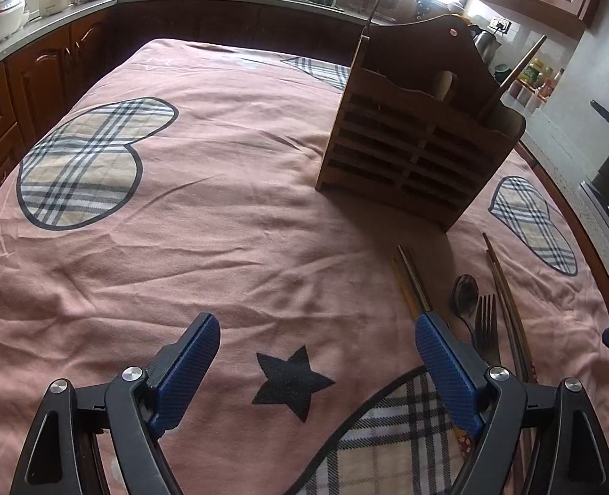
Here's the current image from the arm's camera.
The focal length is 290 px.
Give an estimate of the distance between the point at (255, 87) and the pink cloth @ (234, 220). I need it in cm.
approx 24.8 centimetres
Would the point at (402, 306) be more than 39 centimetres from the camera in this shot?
No.
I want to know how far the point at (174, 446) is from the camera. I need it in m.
0.114 metres or so.
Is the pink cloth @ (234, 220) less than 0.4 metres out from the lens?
Yes.
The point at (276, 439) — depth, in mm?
It's roughly 131 millimetres from the lens.
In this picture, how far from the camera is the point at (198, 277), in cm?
17.5 centimetres.
